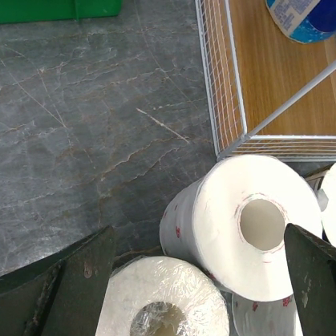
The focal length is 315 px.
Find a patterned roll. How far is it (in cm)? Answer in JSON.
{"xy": [250, 219], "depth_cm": 23.4}
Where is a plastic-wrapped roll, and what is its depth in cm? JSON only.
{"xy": [159, 323], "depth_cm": 20.6}
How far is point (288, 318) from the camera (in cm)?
23.4
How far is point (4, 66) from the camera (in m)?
0.305
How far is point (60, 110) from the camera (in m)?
0.315
